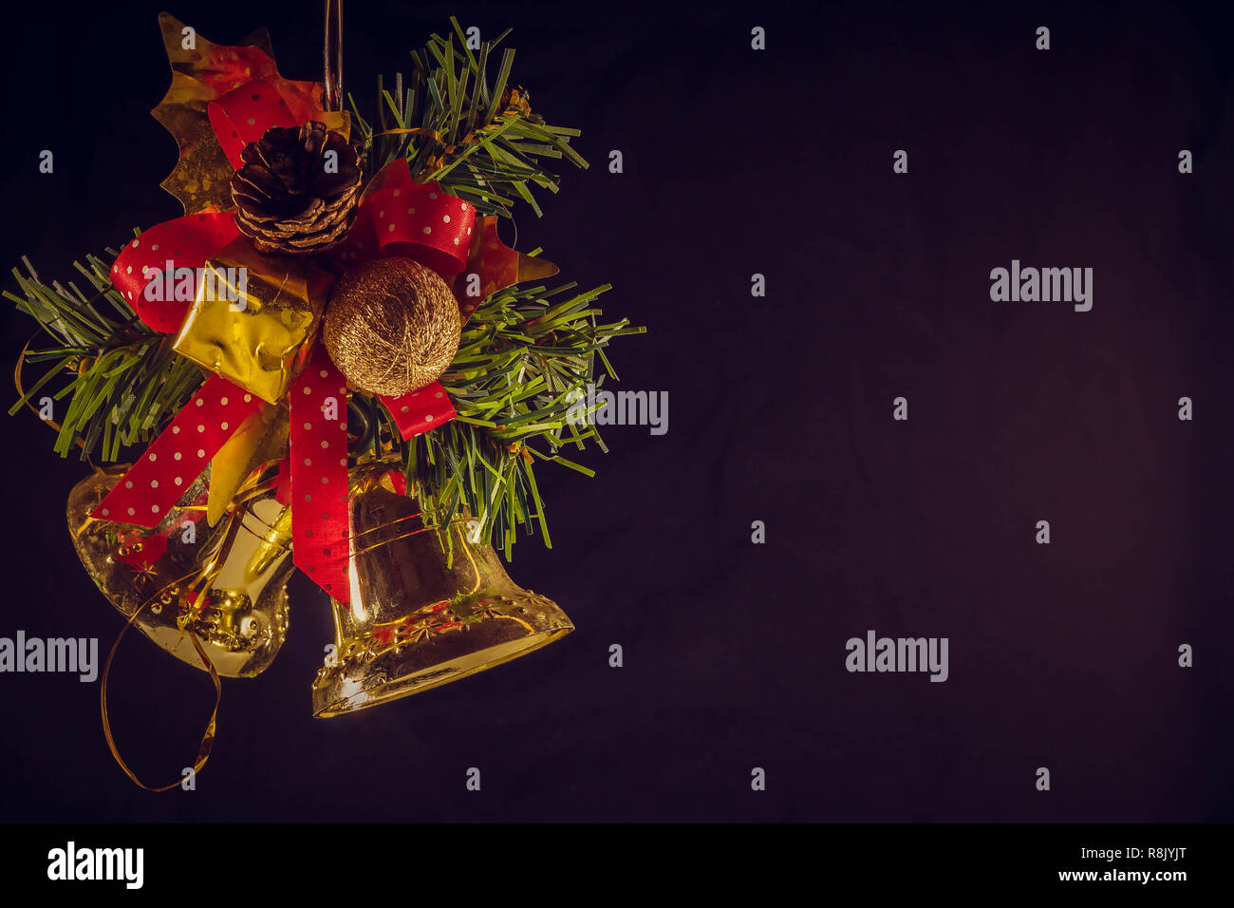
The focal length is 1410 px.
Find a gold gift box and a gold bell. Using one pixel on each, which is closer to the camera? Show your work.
Gold gift box: pixel (254, 319), depth ~ 33.2 cm
Gold bell: pixel (420, 607), depth ~ 37.9 cm
Comparison: 33.2 < 37.9
Answer: gold gift box
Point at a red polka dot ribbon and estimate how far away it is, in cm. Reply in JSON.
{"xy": [320, 476], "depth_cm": 35.3}
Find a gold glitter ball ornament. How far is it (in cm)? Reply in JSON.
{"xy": [391, 327], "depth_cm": 33.6}
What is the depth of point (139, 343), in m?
0.365
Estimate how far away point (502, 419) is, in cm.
37.6
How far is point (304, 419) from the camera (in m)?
0.352
